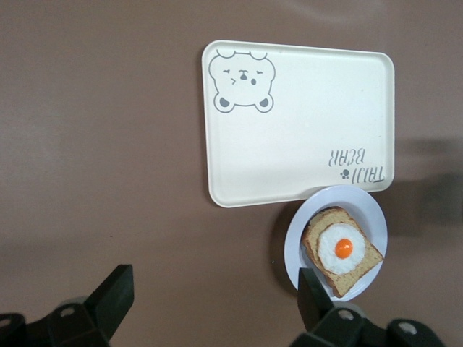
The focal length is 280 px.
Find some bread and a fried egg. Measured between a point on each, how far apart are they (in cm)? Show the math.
Bread: at (330, 216), depth ≈ 49.8 cm
Fried egg: at (341, 242), depth ≈ 49.0 cm
Difference across the image ≈ 4.8 cm
Depth difference = 49.8 − 49.0 = 0.8 cm
Total distance = √(difference across the image² + depth difference²) = √(4.8² + 0.8²) = 4.9 cm
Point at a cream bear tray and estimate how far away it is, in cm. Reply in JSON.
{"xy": [299, 117], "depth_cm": 49.9}
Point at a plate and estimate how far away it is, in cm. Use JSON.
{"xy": [360, 205], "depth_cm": 51.8}
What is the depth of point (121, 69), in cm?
40.9
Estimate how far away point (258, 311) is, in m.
0.50
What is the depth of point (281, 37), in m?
0.48
